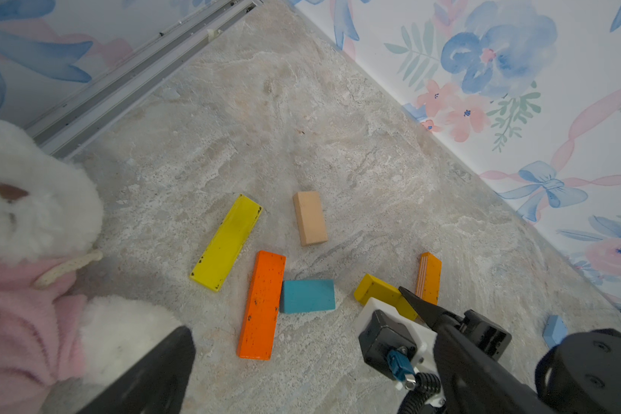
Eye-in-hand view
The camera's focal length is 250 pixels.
[request] Quick question: does the red-orange block @ 266,283 need to move left to line up with the motionless gripper?
[reply] no
[request] what's the camera-frame offset from the yellow block @ 216,260 to the red-orange block @ 266,283 (left/right, up/down, forward/back)?
[reply] right by 0.04 meters / down by 0.02 meters / forward by 0.01 meters
[request] Identify which of the teal block @ 304,295 and the bare wood block @ 307,199 is farther from the gripper's fingertips.
[reply] the bare wood block
